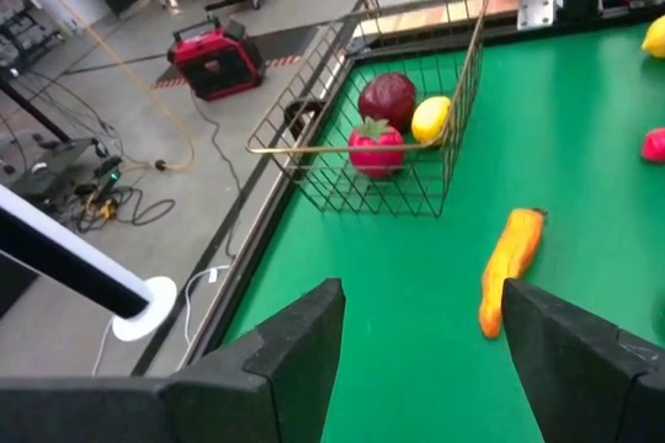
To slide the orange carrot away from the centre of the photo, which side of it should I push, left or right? left
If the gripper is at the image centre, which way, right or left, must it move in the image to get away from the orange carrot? left
